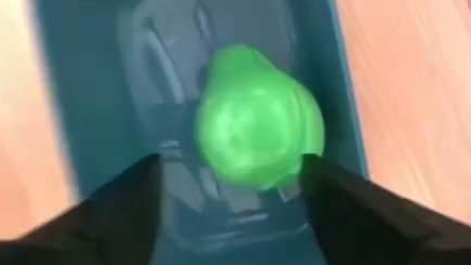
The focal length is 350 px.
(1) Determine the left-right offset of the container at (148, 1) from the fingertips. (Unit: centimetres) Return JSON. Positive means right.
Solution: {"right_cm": -3.5}
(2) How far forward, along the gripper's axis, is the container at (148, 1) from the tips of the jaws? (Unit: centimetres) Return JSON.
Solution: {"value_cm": 7.3}
